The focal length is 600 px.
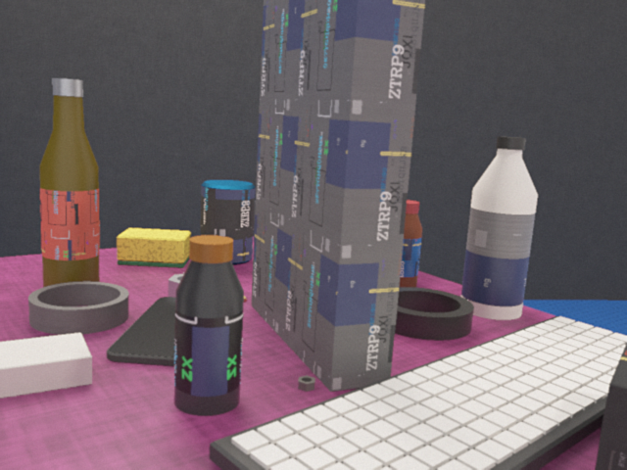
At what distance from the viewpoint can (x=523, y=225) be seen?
65.0 cm

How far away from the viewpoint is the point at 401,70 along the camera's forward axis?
43.4 centimetres

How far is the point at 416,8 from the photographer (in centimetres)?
42.8

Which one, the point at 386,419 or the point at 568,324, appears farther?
the point at 568,324

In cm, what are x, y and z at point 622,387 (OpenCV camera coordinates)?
(17.4, 8.6, 34.0)

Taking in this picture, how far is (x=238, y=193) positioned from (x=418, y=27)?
0.42 meters

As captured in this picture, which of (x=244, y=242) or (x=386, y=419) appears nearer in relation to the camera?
(x=386, y=419)

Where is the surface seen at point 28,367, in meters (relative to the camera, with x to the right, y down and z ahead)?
(-0.204, 0.095, 0.432)

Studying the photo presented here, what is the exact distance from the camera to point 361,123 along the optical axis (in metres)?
0.43

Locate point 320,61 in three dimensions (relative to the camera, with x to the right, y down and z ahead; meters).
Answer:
(0.006, -0.136, 0.471)

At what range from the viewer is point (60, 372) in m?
0.44

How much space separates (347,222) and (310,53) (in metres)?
0.15

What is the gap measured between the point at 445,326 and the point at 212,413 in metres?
0.27

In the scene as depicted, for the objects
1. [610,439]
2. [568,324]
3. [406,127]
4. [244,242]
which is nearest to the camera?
[610,439]

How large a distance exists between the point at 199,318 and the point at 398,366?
20.0 centimetres

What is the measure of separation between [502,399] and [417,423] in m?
0.08

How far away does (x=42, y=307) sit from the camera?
1.799 feet

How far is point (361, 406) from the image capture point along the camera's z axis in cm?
41.5

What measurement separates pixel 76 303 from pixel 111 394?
212mm

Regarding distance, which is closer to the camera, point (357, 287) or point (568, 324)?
point (357, 287)

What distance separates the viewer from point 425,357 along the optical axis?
547mm

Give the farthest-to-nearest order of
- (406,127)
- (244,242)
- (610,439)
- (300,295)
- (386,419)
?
(244,242), (300,295), (406,127), (386,419), (610,439)

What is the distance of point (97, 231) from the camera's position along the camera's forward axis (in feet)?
2.21
